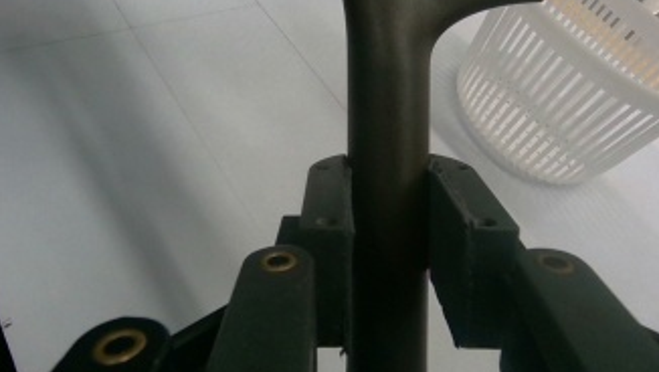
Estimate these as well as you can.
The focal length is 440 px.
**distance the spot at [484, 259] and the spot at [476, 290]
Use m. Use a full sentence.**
The direct distance between the spot at [484, 259] and the spot at [476, 290] works out to 0.006 m.

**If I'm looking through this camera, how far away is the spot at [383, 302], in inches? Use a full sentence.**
Seen from the camera, the spot at [383, 302] lies at a depth of 3.6 in.

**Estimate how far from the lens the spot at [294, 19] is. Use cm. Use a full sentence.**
Looking through the camera, the spot at [294, 19] is about 32.3 cm away.

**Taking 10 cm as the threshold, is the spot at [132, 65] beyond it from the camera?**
Yes.

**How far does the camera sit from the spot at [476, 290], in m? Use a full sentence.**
From the viewpoint of this photo, the spot at [476, 290] is 0.074 m away.

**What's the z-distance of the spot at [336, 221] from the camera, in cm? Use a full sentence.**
Seen from the camera, the spot at [336, 221] lies at a depth of 7.7 cm.

